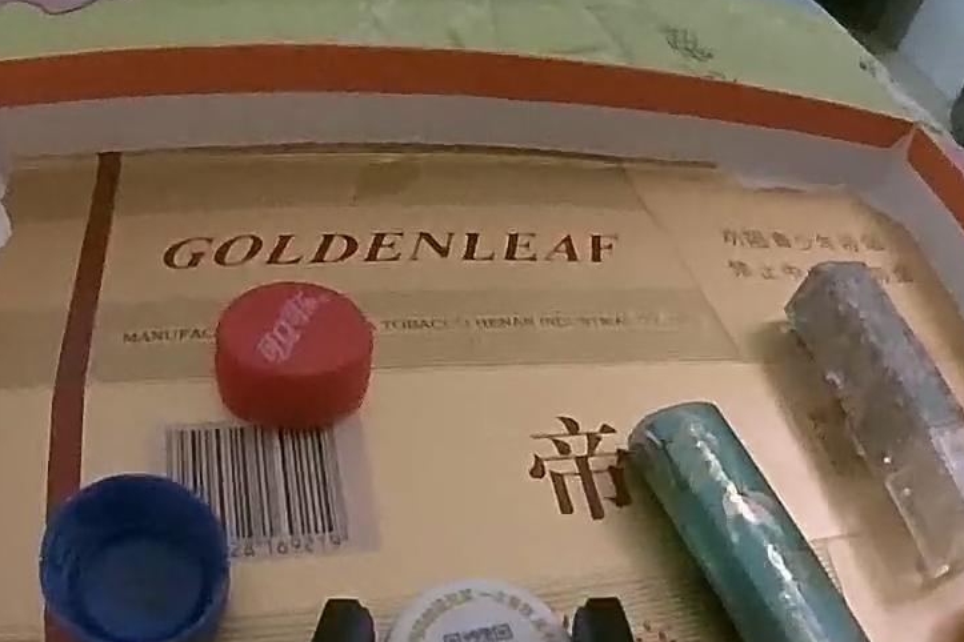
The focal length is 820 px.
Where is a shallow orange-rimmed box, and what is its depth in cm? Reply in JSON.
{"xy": [435, 68], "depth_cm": 20.5}
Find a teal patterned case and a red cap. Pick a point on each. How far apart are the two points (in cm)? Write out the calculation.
Teal patterned case: pixel (775, 588), depth ≈ 13.9 cm
Red cap: pixel (295, 354), depth ≈ 14.4 cm
Gap in the image plane ≈ 9.6 cm
Depth gap = 14.4 - 13.9 = 0.5 cm
Distance = √(gap in the image plane² + depth gap²) = √(9.6² + 0.5²) = 9.6 cm
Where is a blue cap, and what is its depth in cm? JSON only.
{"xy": [135, 574], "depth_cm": 12.1}
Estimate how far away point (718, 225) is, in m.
0.23
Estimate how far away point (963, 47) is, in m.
1.76
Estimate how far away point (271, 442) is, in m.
0.15
